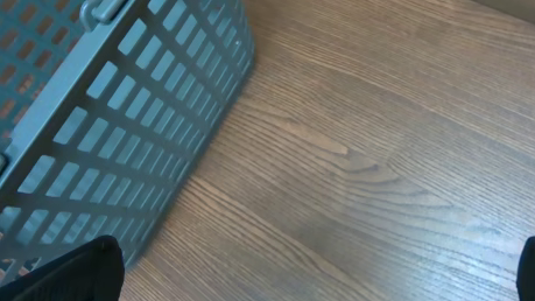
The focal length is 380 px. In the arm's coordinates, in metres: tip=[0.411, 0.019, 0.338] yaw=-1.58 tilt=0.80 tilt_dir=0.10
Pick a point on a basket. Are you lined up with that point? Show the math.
Basket: at (96, 37)
Going straight down, the gripper lands at: (344, 259)
Gap right in the image ≈ -0.135 m
Gap up in the image ≈ 0.121 m
Image right, in the arm's axes = (cos(yaw), sin(yaw)) = (cos(-1.58), sin(-1.58)) = (-0.009, -1.000)
Image up, in the arm's axes = (-sin(yaw), cos(yaw)) = (1.000, -0.009)
Move = gap right × image right + gap up × image up = -0.135 × (-0.009, -1.000) + 0.121 × (1.000, -0.009) = (0.122, 0.134) m
Target = tip + move = (0.411, 0.019) + (0.122, 0.134) = (0.533, 0.153) m
Length of the move = √(0.122² + 0.134²) = 0.181 m
Lined up (within 0.02 m)? 0.181 ≥ 0.02, so no
